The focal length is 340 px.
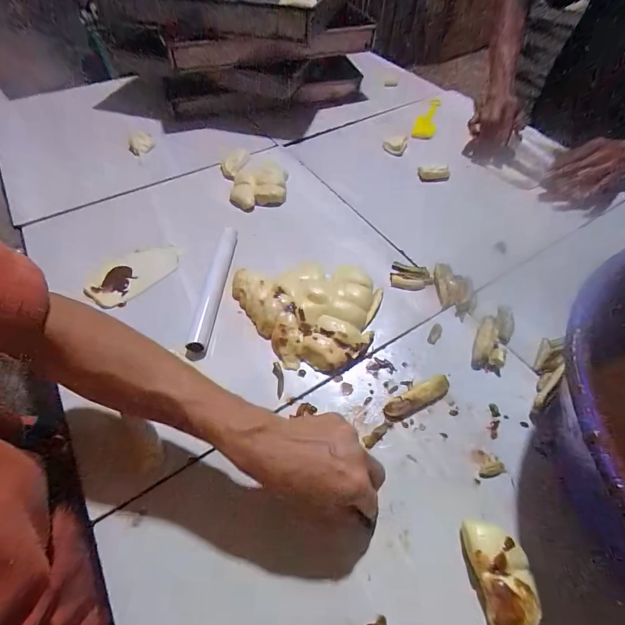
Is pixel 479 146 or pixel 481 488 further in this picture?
pixel 479 146

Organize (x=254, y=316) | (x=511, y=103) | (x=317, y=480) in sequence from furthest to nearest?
1. (x=511, y=103)
2. (x=254, y=316)
3. (x=317, y=480)

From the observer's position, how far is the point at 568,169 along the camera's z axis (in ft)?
2.025

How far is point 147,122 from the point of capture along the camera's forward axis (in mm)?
809

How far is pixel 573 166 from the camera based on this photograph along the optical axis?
0.612m

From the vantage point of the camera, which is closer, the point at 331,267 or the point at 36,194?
the point at 331,267

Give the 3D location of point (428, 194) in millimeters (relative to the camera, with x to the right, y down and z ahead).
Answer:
(262, -268, 779)

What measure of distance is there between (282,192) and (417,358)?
0.388 meters

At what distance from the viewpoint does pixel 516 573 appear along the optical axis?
0.294m

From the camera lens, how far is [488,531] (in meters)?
0.316

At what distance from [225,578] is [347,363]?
0.811 ft

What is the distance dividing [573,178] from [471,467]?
1.828 feet

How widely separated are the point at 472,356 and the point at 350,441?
0.756 feet

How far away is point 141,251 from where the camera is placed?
54.6cm

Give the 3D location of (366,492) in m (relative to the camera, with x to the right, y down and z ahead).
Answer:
(0.045, 0.147, 0.281)

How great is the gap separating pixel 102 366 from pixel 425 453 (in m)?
0.328

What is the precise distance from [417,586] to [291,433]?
0.182 m

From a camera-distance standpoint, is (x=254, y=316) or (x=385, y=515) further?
(x=254, y=316)

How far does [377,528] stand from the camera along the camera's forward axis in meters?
0.336

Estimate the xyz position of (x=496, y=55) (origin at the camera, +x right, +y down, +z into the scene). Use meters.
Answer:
(0.364, -0.508, 0.679)

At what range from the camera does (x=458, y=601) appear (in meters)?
0.301

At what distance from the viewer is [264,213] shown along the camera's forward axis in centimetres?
61.2

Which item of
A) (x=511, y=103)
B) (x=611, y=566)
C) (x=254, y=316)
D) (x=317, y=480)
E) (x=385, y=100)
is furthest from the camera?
(x=385, y=100)
